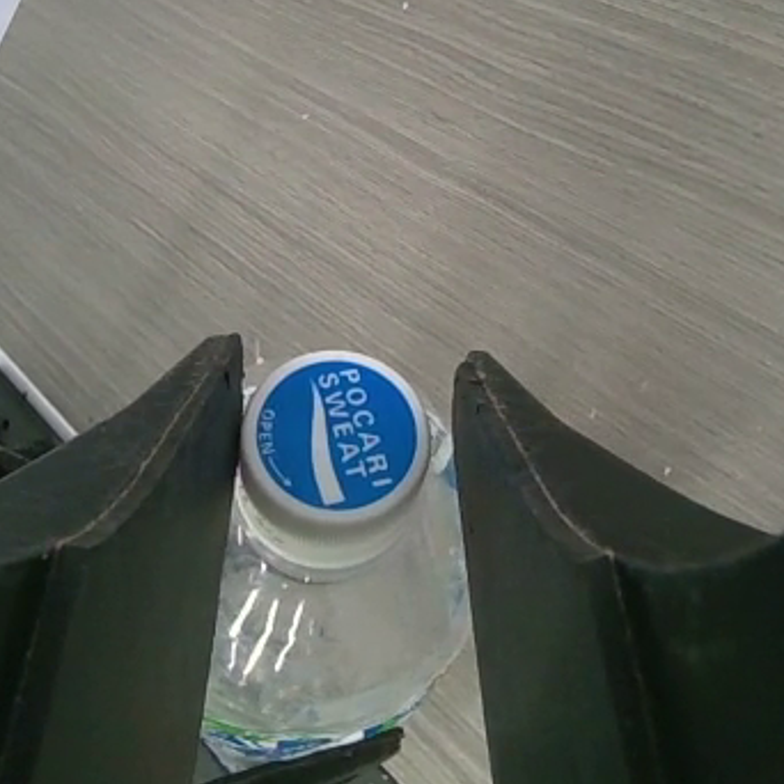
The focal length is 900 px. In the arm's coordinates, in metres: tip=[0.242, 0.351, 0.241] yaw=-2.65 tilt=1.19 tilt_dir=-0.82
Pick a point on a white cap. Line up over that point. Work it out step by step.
White cap: at (335, 432)
Going straight down, the gripper lands at: (344, 368)
Offset right in the picture ≈ 0.007 m
Offset up in the picture ≈ -0.010 m
Picture right, in the arm's axes = (cos(yaw), sin(yaw)) = (cos(-2.65), sin(-2.65)) = (-0.882, -0.472)
Picture up, in the arm's axes = (-sin(yaw), cos(yaw)) = (0.472, -0.882)
Move = offset right × picture right + offset up × picture up = 0.007 × (-0.882, -0.472) + (-0.010) × (0.472, -0.882) = (-0.011, 0.006) m
Goal = tip + move = (0.242, 0.351) + (-0.011, 0.006) = (0.231, 0.357) m
Length of the move = √((-0.011)² + 0.006²) = 0.013 m
Lined up before moving (within 0.02 m)? 0.013 < 0.02, so yes
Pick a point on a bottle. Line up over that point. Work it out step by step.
Bottle: at (345, 604)
Going straight down, the gripper lands at: (344, 368)
Offset right in the picture ≈ -0.005 m
Offset up in the picture ≈ -0.038 m
Picture right, in the arm's axes = (cos(yaw), sin(yaw)) = (cos(-2.65), sin(-2.65)) = (-0.882, -0.472)
Picture up, in the arm's axes = (-sin(yaw), cos(yaw)) = (0.472, -0.882)
Move = offset right × picture right + offset up × picture up = -0.005 × (-0.882, -0.472) + (-0.038) × (0.472, -0.882) = (-0.014, 0.036) m
Goal = tip + move = (0.242, 0.351) + (-0.014, 0.036) = (0.228, 0.387) m
Length of the move = √((-0.014)² + 0.036²) = 0.039 m
Lined up before moving (within 0.02 m)? 0.039 ≥ 0.02, so no
